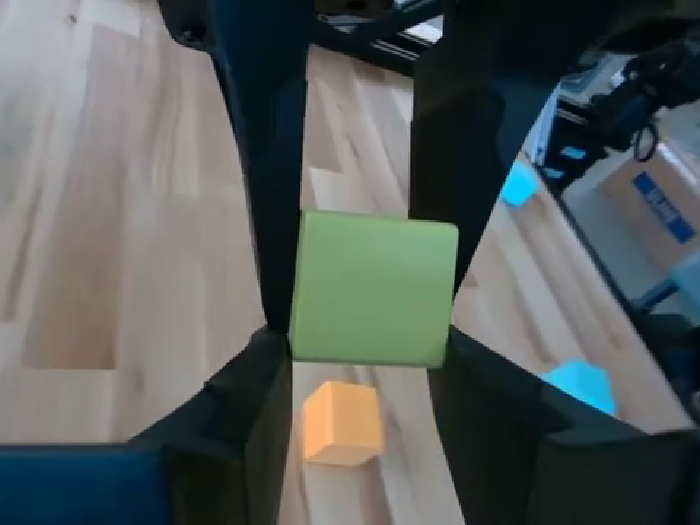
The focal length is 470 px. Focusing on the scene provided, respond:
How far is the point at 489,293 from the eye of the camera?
0.401m

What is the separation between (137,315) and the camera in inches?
9.44

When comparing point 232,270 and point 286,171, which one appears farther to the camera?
point 232,270

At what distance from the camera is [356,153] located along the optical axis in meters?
0.437

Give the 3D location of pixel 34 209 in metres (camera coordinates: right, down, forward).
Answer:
(-0.174, -0.029, 0.247)

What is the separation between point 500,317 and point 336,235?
0.325 metres

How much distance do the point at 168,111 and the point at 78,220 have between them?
13.2cm

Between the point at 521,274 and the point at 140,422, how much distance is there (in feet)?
1.145

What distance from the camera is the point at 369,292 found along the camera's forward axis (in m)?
0.093

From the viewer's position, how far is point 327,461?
23.6 cm

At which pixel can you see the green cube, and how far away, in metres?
[375,286], 0.093 metres

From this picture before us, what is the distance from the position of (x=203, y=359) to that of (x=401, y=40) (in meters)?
0.482

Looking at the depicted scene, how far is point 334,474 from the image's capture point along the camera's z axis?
0.784 feet

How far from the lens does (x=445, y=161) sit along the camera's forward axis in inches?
4.64

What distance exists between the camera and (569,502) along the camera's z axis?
0.055 metres

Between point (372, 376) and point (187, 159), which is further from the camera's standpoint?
point (187, 159)

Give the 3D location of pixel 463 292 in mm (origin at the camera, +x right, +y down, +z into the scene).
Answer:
(89, 24, 384)

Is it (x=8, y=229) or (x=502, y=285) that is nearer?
(x=8, y=229)
